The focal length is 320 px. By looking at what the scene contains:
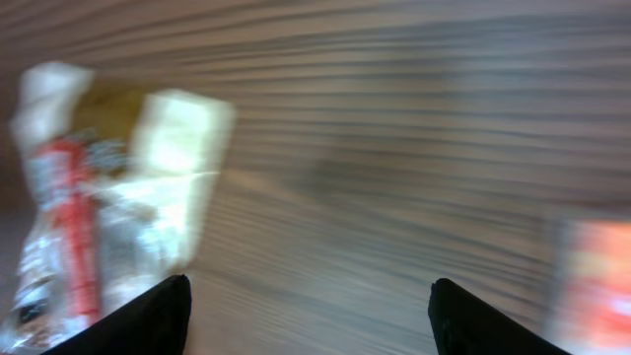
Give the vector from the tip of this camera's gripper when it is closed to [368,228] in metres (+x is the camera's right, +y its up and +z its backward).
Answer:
(0.031, 0.006, -0.083)

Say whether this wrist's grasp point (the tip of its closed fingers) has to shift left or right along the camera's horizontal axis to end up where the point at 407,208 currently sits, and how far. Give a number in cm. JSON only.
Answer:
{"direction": "right", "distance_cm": 5.0}

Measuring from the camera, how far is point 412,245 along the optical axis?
0.17 m

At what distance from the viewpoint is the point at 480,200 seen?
0.513 ft

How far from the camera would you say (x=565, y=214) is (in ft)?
0.48

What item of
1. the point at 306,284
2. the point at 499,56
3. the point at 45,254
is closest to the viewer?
the point at 499,56

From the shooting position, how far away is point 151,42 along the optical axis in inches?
7.81

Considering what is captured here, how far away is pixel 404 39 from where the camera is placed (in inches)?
6.00

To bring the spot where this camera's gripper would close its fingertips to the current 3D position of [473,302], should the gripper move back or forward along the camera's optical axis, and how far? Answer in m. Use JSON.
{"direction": "back", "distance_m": 0.020}

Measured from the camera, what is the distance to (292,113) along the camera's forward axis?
178 millimetres

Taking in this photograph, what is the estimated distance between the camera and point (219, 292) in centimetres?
22.3

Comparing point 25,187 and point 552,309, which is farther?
point 25,187

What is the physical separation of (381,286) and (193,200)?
0.414ft

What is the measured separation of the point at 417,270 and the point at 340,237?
46mm

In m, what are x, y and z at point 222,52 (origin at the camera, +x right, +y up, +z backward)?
(-0.052, 0.071, -0.184)

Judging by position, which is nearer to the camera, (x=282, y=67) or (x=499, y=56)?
(x=499, y=56)

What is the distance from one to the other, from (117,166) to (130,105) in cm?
4.0

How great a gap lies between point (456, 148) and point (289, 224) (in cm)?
10.2

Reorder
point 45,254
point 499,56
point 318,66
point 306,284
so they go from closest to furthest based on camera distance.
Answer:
point 499,56 < point 318,66 < point 306,284 < point 45,254

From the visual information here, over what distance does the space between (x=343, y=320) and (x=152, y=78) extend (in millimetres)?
194

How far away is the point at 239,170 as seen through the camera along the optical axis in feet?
0.65

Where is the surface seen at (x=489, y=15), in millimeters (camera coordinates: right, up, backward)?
(78, 71, -139)

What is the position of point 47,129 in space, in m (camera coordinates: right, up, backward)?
(-0.202, 0.036, -0.242)

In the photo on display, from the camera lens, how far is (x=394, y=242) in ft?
0.57

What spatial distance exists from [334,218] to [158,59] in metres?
0.15

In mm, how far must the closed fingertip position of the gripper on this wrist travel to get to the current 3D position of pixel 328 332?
125

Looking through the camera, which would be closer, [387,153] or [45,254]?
[387,153]
